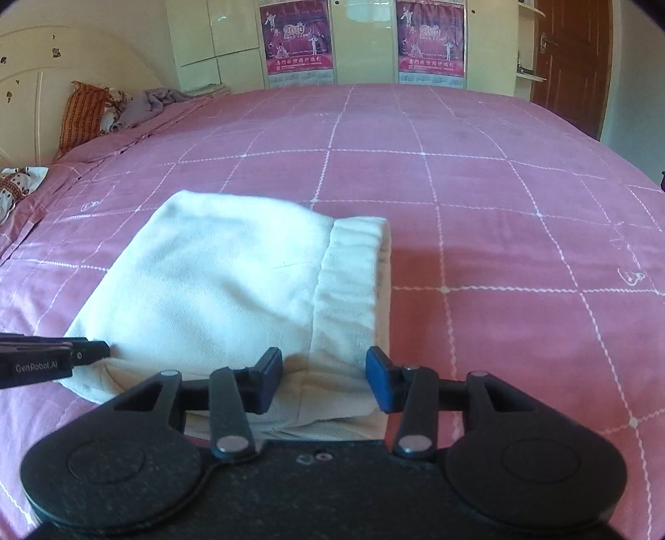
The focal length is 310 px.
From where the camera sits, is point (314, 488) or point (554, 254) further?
point (554, 254)

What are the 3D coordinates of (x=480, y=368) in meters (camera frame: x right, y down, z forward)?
(0.109, 0.061, 0.195)

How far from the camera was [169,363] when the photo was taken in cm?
17.2

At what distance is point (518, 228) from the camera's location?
312 mm

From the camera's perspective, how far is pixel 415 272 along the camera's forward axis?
27.1 centimetres

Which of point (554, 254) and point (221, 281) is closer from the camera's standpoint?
point (221, 281)

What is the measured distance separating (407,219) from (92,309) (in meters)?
0.339

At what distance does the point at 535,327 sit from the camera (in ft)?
0.706

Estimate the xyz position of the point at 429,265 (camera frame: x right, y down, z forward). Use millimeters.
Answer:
(94, -16, 278)

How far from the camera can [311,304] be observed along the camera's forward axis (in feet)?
0.602

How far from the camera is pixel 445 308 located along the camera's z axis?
239 millimetres

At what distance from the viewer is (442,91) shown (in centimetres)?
96.5

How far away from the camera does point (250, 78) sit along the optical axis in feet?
5.085

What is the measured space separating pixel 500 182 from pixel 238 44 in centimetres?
179.3

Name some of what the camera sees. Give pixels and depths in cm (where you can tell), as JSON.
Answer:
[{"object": "cream headboard", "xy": [30, 78]}, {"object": "stretchy waistband", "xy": [352, 283], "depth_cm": 18.6}, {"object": "bed stand pale cupboard doors", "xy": [361, 36], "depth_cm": 132.0}]

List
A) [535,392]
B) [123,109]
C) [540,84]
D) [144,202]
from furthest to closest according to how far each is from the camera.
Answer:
[540,84], [123,109], [144,202], [535,392]

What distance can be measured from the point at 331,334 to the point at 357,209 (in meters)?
0.222

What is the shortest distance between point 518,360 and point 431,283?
0.335ft
